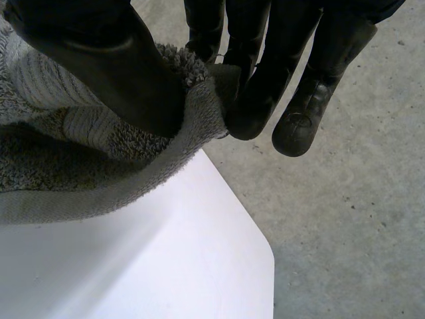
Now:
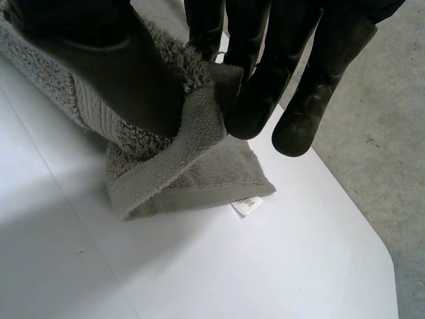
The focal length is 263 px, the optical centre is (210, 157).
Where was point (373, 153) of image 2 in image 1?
[258, 159]
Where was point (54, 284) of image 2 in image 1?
out of view
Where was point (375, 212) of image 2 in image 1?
[260, 213]
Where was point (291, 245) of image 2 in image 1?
[165, 257]
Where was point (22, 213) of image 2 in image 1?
out of view
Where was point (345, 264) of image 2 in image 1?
[226, 267]
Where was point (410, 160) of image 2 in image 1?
[287, 165]
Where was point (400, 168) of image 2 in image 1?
[279, 173]
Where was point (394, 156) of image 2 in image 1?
[274, 162]
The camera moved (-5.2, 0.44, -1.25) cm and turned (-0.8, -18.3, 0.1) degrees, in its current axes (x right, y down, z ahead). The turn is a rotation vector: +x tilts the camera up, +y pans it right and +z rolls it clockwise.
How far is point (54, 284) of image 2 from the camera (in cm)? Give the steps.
In image 1: out of view, so can't triangulate
Depth by eye ≈ 14.4 cm
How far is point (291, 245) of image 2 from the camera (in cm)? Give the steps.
In image 1: (165, 257)
Lens distortion: small
With the camera's turn undone = (165, 257) rotated by (0.8, 18.3, -0.1) degrees = (250, 253)
Disparity in x = 250 - 291 = -41 px
Pixels from centre = 250 - 210 = 40 px
Depth = (focal length * move right - pixels from centre * move ahead) / disparity = (263 * (-5.2) - 40 * (-1.25)) / (-41) = (-1367.6 - (-50)) / (-41) = -1317.6 / (-41) = 32.1 cm
